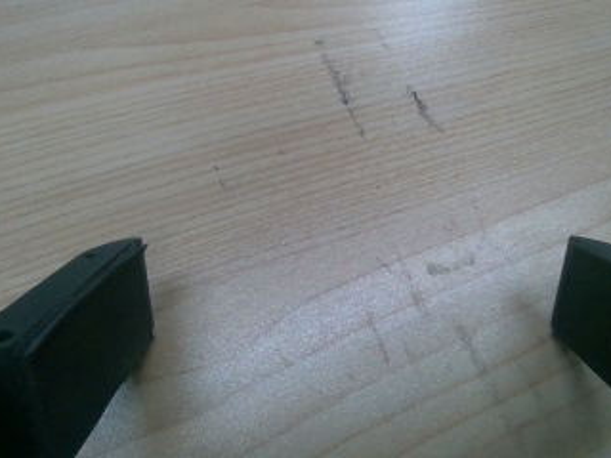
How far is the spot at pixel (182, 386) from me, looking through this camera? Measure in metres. Its depth is about 0.091m.
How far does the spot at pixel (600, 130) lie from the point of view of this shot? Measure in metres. About 0.121m.
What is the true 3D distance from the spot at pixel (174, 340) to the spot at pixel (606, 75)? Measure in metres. ~0.151m
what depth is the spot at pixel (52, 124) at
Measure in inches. It's roughly 4.9in from the lens.
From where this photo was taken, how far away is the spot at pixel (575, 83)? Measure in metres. I'd estimate 0.129m.
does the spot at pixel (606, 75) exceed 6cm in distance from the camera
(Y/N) Y
